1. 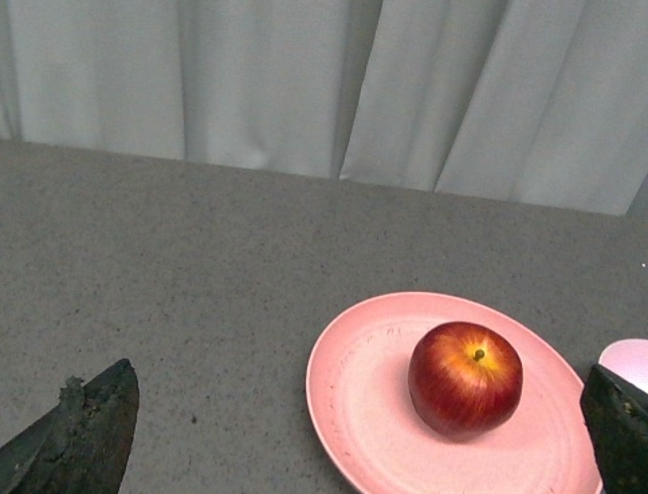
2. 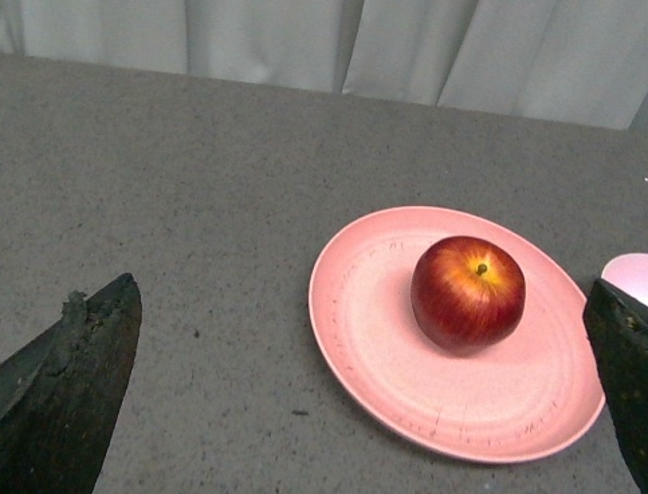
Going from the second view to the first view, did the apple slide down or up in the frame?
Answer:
down
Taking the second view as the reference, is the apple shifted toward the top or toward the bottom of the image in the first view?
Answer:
toward the bottom
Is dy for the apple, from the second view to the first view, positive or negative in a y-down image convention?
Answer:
positive
